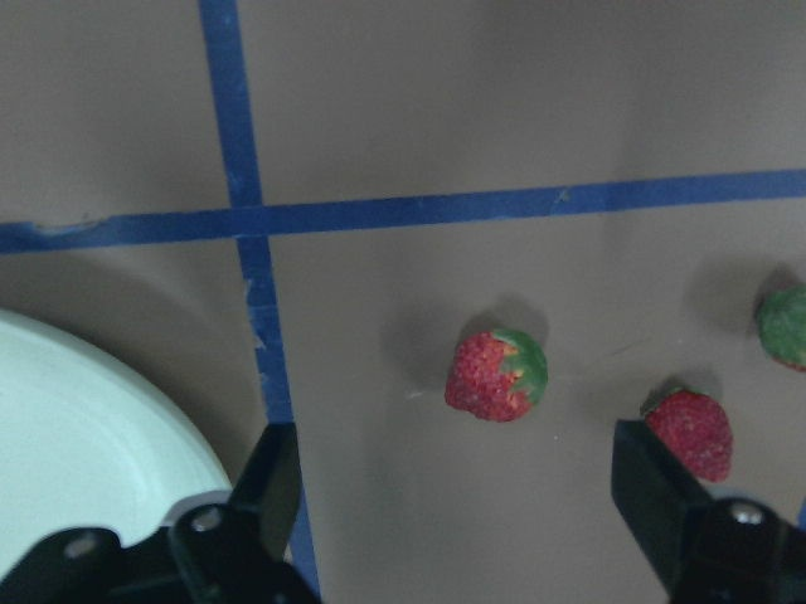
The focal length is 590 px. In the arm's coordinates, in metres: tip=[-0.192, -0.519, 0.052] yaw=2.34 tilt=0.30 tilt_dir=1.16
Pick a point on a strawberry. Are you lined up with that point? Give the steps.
Strawberry: pixel (499, 371)
Going straight down, the gripper lands at: (429, 338)
Gap right in the picture ≈ 0.021 m
Gap up in the picture ≈ 0.000 m
Picture right, in the arm's axes = (cos(yaw), sin(yaw)) = (cos(2.34), sin(2.34)) = (-0.696, 0.718)
Picture up, in the arm's axes = (-sin(yaw), cos(yaw)) = (-0.718, -0.696)
Move = gap right × picture right + gap up × picture up = 0.021 × (-0.696, 0.718) + 0.000 × (-0.718, -0.696) = (-0.015, 0.015) m
New position = tip + move = (-0.192, -0.519) + (-0.015, 0.015) = (-0.207, -0.504) m
Distance to move = √((-0.015)² + 0.015²) = 0.021 m
Lined up (within 0.02 m)? 0.021 ≥ 0.02, so no
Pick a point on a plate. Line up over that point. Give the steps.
Plate: pixel (98, 452)
Going straight down, the gripper lands at: (429, 338)
Gap right in the picture ≈ -0.118 m
Gap up in the picture ≈ -0.032 m
Picture right, in the arm's axes = (cos(yaw), sin(yaw)) = (cos(2.34), sin(2.34)) = (-0.696, 0.718)
Picture up, in the arm's axes = (-sin(yaw), cos(yaw)) = (-0.718, -0.696)
Move = gap right × picture right + gap up × picture up = -0.118 × (-0.696, 0.718) + (-0.032) × (-0.718, -0.696) = (0.105, -0.062) m
New position = tip + move = (-0.192, -0.519) + (0.105, -0.062) = (-0.087, -0.581) m
Distance to move = √(0.105² + (-0.062)²) = 0.122 m
Lined up before the move (within 0.02 m)? 0.122 ≥ 0.02, so no
